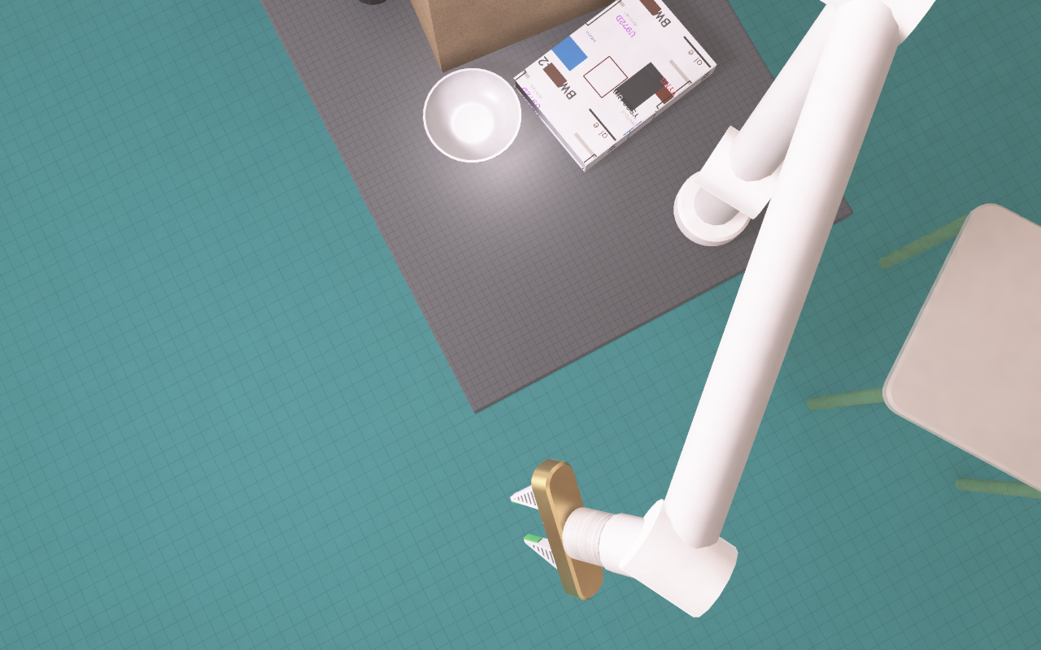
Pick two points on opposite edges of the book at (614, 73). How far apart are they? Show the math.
Actual size: about 22.8 cm
Endpoints: (547, 126), (681, 22)
Apparent size = sqrt((681 - 547)^2 + (126 - 22)^2) = 170 px
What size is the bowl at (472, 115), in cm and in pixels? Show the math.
Actual size: about 12.8 cm
Endpoints: (423, 115), (520, 115)
Apparent size = 520 - 423 = 97 px
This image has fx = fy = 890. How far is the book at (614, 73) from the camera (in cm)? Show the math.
Depth = focal length * actual size / apparent size = 890 * 22.8 / 170 = 119.4 cm
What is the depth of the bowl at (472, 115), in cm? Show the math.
Depth = focal length * actual size / apparent size = 890 * 12.8 / 97 = 117.4 cm
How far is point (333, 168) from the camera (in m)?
2.132
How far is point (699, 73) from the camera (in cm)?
117.3
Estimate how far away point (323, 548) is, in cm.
201.5
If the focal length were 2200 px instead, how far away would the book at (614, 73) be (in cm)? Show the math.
Depth = focal length * actual size / apparent size = 2200 * 22.8 / 170 = 295.1 cm
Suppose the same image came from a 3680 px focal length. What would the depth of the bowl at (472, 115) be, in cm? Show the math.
Depth = focal length * actual size / apparent size = 3680 * 12.8 / 97 = 485.6 cm
